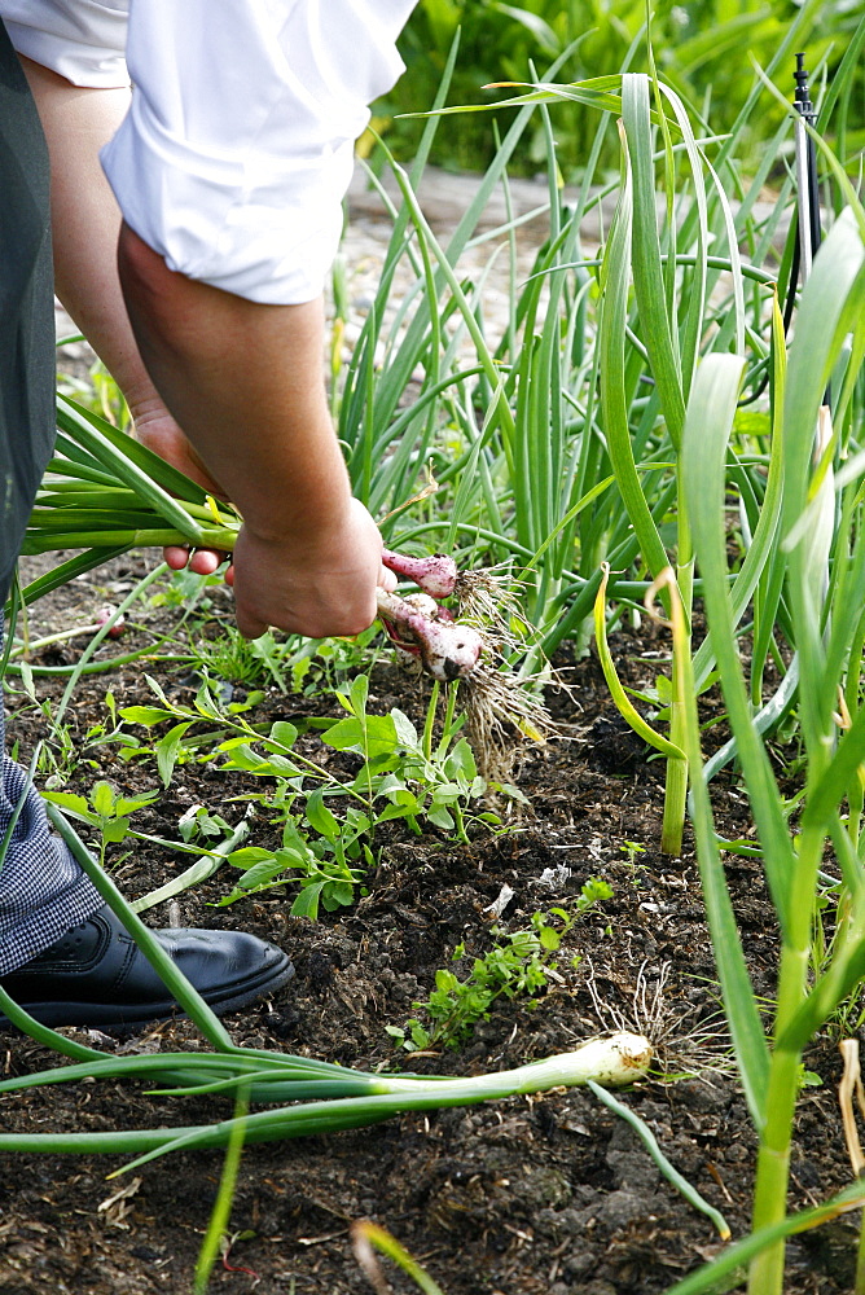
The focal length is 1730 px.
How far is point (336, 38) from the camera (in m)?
0.875
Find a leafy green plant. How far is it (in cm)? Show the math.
Position in the image: (495, 975)
Endpoints: (402, 1045), (609, 887)
Span in the image = √((609 − 402)² + (1045 − 887)²) = 260 px
Physical span ≈ 15.9 cm
Depth = focal length × physical span / span in the image = 1730 × 15.9 / 260 = 105.8 cm
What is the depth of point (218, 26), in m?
0.843
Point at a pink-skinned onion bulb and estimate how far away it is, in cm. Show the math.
Position in the image: (431, 637)
Endpoints: (378, 601), (474, 667)
Span in the image = √((474 − 378)² + (667 − 601)²) = 116 px
Physical span ≈ 8.2 cm
Depth = focal length × physical span / span in the image = 1730 × 8.2 / 116 = 122.3 cm
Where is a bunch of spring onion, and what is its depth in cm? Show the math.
Position in the image: (178, 509)
Endpoints: (49, 466), (550, 723)
Span in the image = √((550 − 49)² + (723 − 466)²) = 563 px
Physical span ≈ 39.1 cm
Depth = focal length × physical span / span in the image = 1730 × 39.1 / 563 = 120.1 cm
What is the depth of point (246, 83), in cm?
85.2
